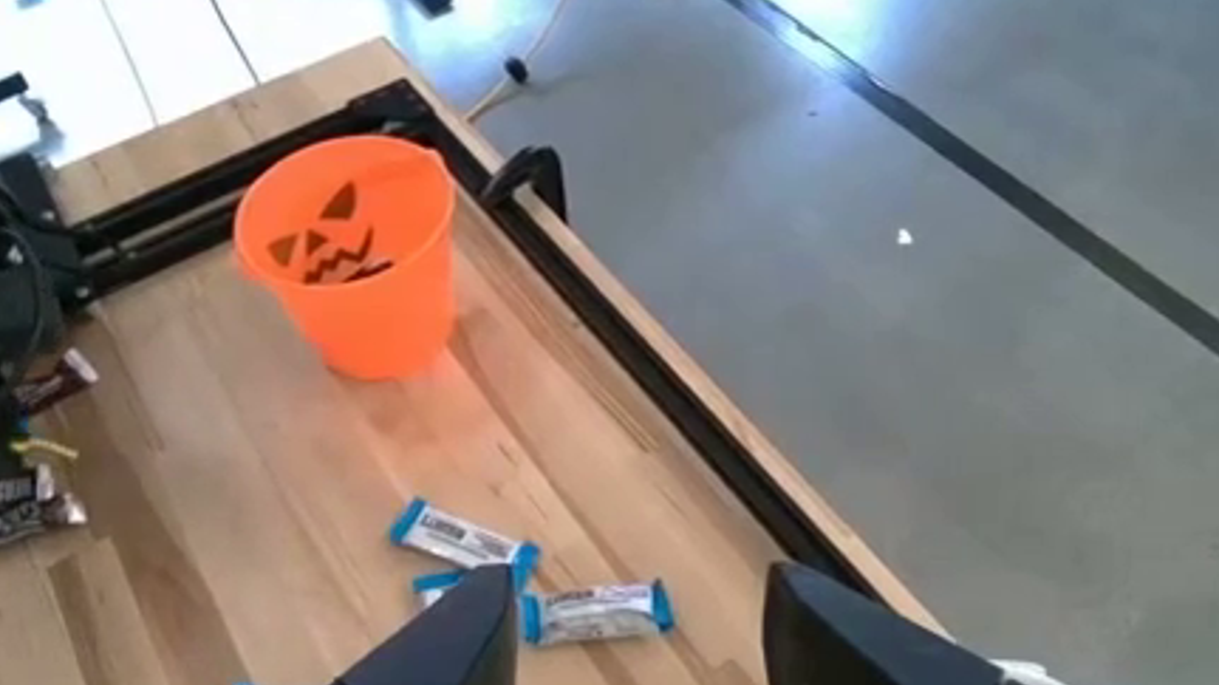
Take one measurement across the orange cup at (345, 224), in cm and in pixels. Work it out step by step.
True span ≈ 16.9 cm
Edge pixels: (345, 137), (345, 372)
Span in the image = 372 − 137 = 235 px
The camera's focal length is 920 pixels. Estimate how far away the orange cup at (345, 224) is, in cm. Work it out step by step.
Depth = focal length × true span / span in the image = 920 × 16.9 / 235 = 66.2 cm
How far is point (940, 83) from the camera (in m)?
2.187
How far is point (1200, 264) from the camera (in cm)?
182.6
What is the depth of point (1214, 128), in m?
2.045
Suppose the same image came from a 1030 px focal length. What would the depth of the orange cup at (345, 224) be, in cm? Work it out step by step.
Depth = focal length × true span / span in the image = 1030 × 16.9 / 235 = 74.1 cm
